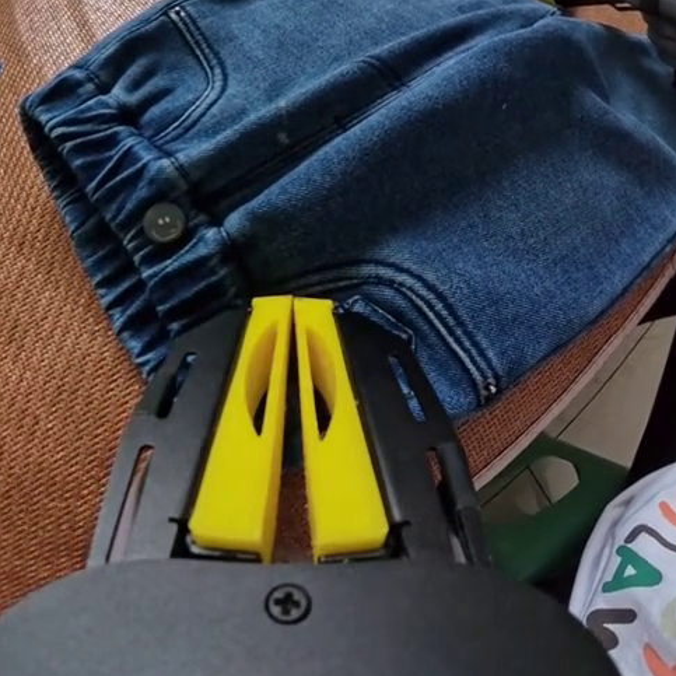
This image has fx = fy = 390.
### Quick one: how much further out is the point at (584,224) than the point at (472,333)?
3.9 centimeters.

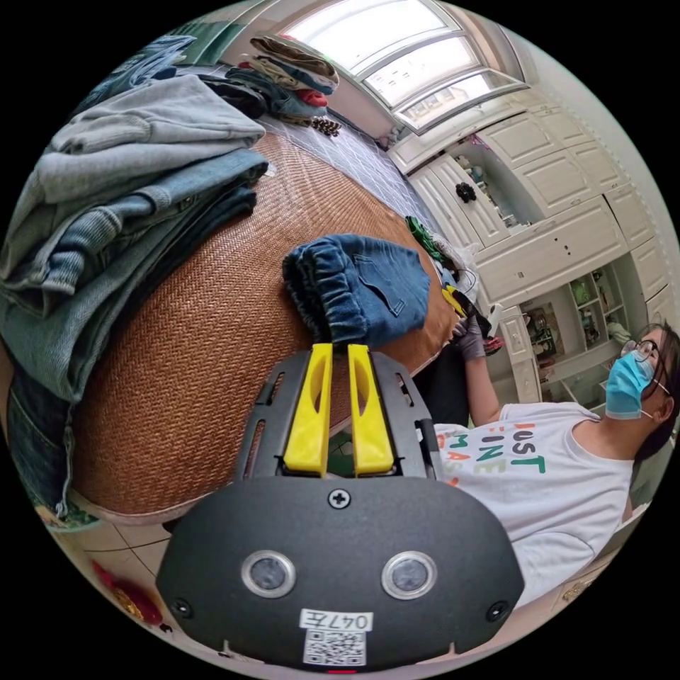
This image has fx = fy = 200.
### Quick one: how much further out is the point at (502,367) than the point at (468,404)?
145.5 centimeters.

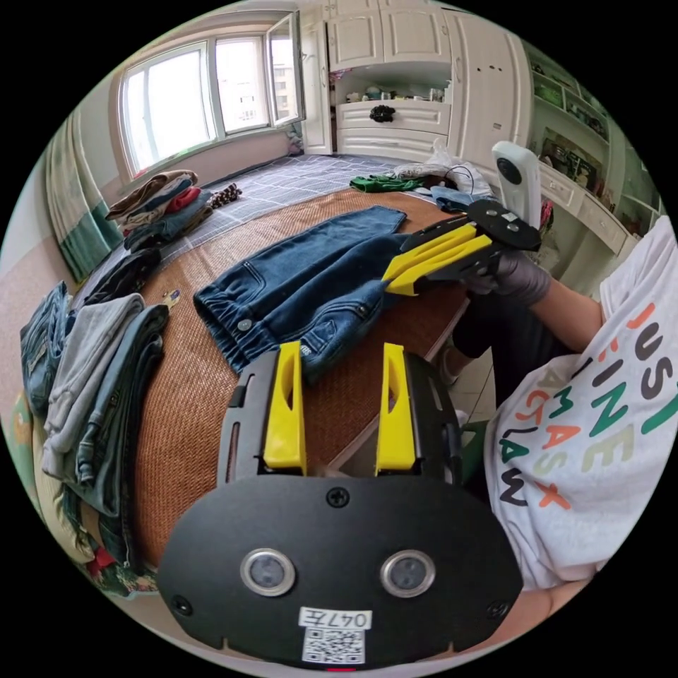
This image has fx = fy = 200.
### Quick one: how much further out is the point at (248,184) than the point at (163,323)?
95.3 centimeters.

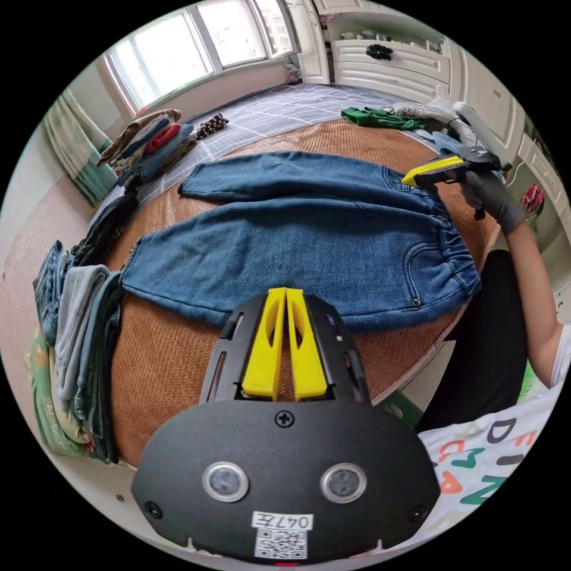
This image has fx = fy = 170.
### Quick one: how much further out is the point at (157,201) than the point at (399,338)?
25.6 centimeters.

